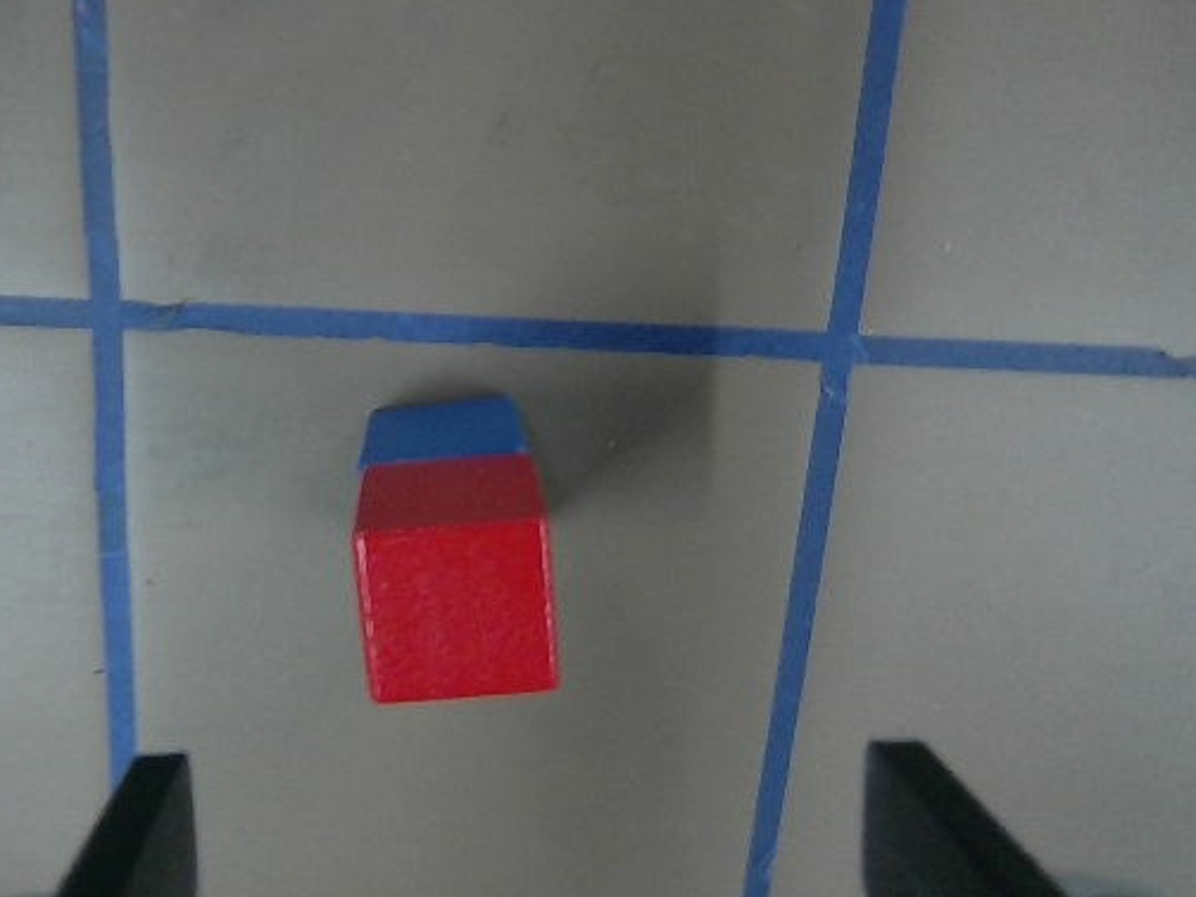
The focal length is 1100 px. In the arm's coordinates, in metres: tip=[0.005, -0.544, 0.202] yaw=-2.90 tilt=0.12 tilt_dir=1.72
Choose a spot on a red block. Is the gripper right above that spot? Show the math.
Red block: at (460, 607)
Where the gripper would land: (493, 506)
Error right in the picture ≈ -0.009 m
Error up in the picture ≈ -0.025 m
Picture right, in the arm's axes = (cos(yaw), sin(yaw)) = (cos(-2.90), sin(-2.90)) = (-0.971, -0.239)
Picture up, in the arm's axes = (-sin(yaw), cos(yaw)) = (0.239, -0.971)
Move = error right · picture right + error up · picture up = -0.009 · (-0.971, -0.239) + (-0.025) · (0.239, -0.971) = (0.003, 0.026) m
Target = tip + move = (0.005, -0.544) + (0.003, 0.026) = (0.008, -0.518) m
Distance to move = √(0.003² + 0.026²) = 0.026 m
Lined up (within 0.02 m)? 0.026 ≥ 0.02, so no
